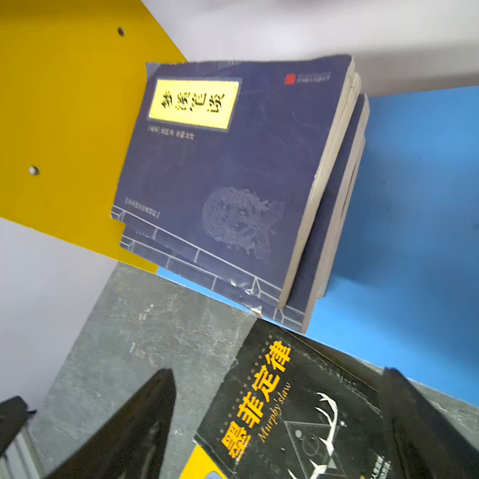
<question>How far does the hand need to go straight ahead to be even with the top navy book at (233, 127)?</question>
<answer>About 13.6 cm.</answer>
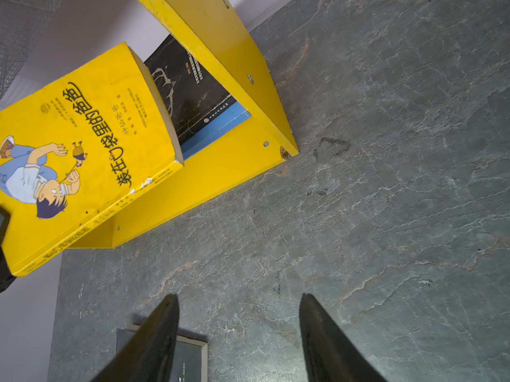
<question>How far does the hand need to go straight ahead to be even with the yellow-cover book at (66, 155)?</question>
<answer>About 14.8 cm.</answer>
